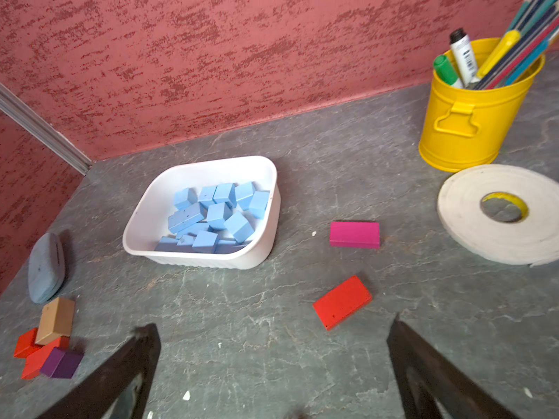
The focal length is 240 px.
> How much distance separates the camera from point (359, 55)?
0.433 meters
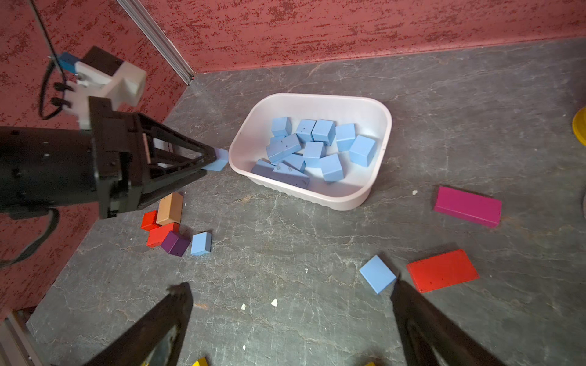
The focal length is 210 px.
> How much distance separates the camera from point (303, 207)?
0.334 meters
